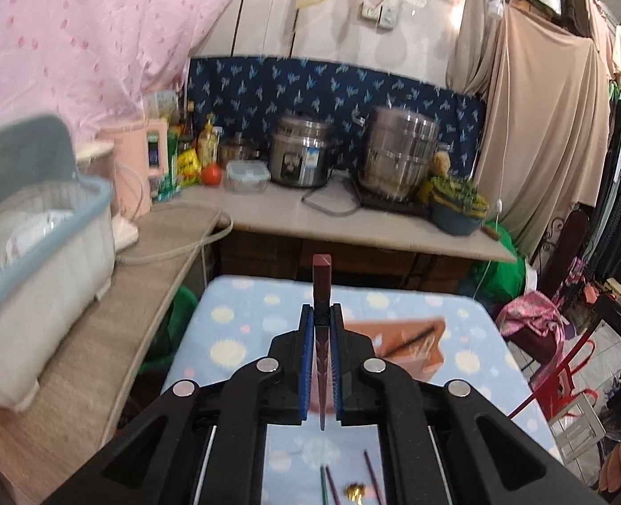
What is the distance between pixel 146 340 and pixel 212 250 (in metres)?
0.601

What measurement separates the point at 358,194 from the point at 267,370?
3.151 ft

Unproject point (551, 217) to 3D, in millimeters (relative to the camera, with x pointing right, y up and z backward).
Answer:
(1317, 177, -1059)

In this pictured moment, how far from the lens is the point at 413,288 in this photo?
105.9 centimetres

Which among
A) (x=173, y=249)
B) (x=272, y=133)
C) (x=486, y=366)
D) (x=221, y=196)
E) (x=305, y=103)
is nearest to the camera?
(x=486, y=366)

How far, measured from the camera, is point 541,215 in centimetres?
108.0

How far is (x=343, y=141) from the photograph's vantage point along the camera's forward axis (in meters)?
1.196

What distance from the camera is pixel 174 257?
51.6cm

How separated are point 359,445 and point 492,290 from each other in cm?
100.2

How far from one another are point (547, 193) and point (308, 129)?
4.185 ft

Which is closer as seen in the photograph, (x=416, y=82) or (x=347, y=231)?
(x=347, y=231)

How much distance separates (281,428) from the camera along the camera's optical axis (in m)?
0.329

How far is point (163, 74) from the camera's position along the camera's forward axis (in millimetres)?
816

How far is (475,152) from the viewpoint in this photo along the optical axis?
1.087 metres

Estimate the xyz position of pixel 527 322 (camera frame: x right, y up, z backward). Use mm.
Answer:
(961, -327, -911)

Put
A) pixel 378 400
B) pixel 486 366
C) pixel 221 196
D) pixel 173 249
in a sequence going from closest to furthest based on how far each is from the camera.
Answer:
pixel 378 400, pixel 486 366, pixel 173 249, pixel 221 196

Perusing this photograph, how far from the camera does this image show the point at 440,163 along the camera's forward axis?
38.87 inches

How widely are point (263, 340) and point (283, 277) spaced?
524 millimetres

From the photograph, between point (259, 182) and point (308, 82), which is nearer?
point (259, 182)

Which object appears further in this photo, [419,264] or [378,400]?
[419,264]

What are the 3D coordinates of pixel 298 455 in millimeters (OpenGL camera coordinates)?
(-20, -274, -295)

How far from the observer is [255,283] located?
1.954 feet

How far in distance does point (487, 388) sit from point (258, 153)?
1.124 metres
